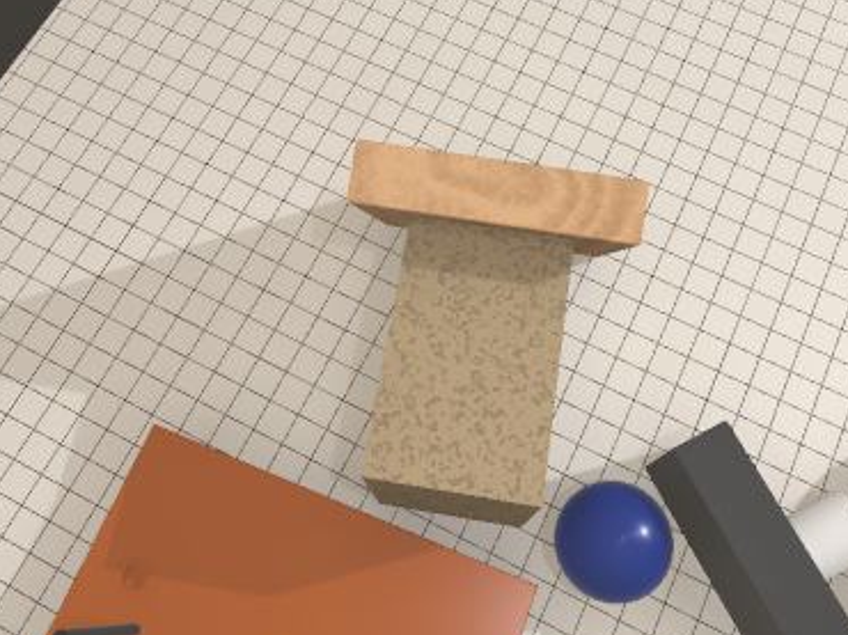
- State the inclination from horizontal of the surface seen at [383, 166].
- 19 degrees
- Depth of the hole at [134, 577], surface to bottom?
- 0.4cm
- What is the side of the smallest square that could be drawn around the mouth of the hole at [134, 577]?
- 0.9cm
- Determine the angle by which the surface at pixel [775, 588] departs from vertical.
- 89 degrees
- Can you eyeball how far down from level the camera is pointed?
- 73 degrees
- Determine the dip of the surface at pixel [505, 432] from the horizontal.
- 0 degrees
